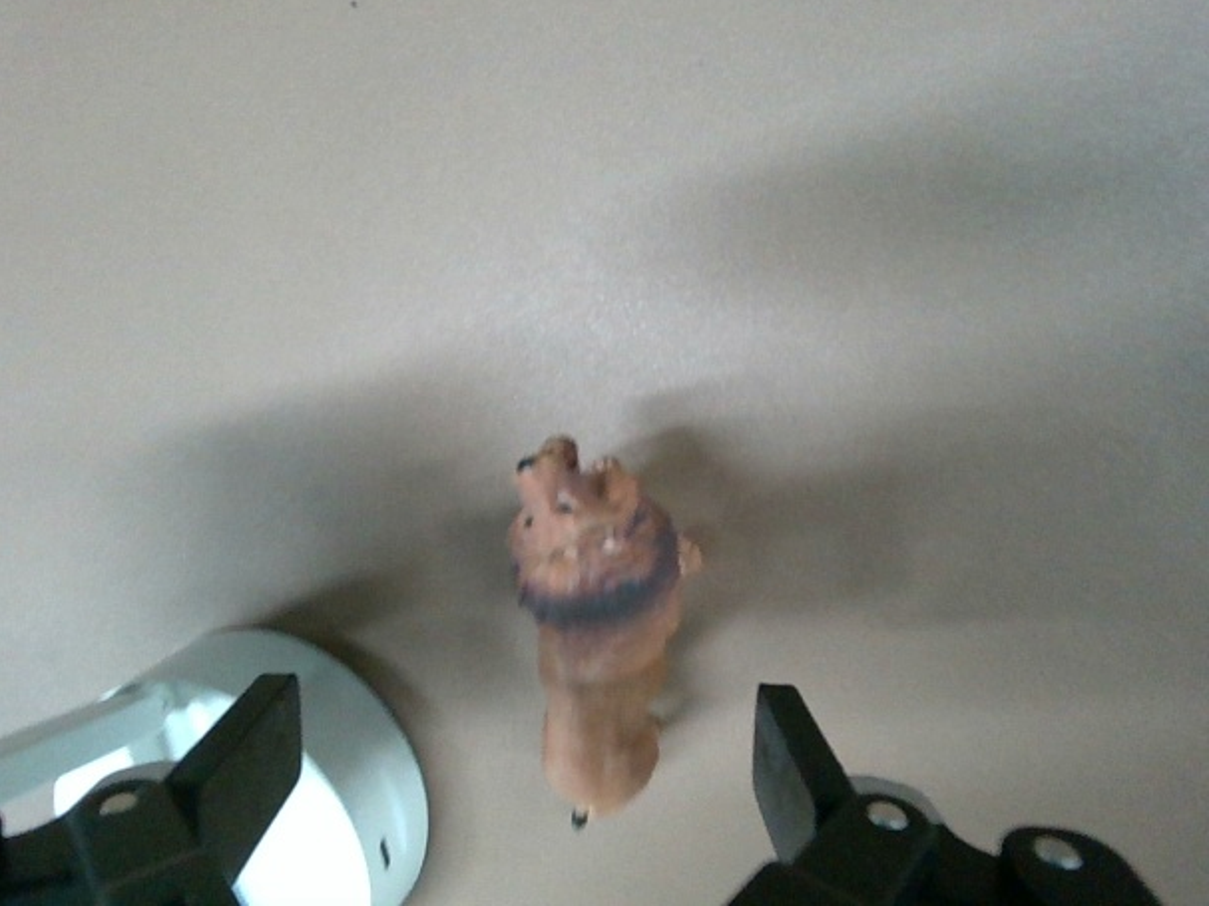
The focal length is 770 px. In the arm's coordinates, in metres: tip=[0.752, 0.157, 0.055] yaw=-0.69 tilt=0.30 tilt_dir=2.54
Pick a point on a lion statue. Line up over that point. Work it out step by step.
Lion statue: at (596, 654)
Going straight down, the gripper lands at: (541, 712)
Gap right in the picture ≈ 0.016 m
Gap up in the picture ≈ 0.020 m
Picture right, in the arm's axes = (cos(yaw), sin(yaw)) = (cos(-0.69), sin(-0.69)) = (0.771, -0.637)
Picture up, in the arm's axes = (-sin(yaw), cos(yaw)) = (0.637, 0.771)
Move = gap right · picture right + gap up · picture up = 0.016 · (0.771, -0.637) + 0.020 · (0.637, 0.771) = (0.025, 0.005) m
Target = tip + move = (0.752, 0.157) + (0.025, 0.005) = (0.777, 0.162) m
Length of the move = √(0.025² + 0.005²) = 0.025 m
Lined up to begin with (within 0.02 m)? 0.025 ≥ 0.02, so no
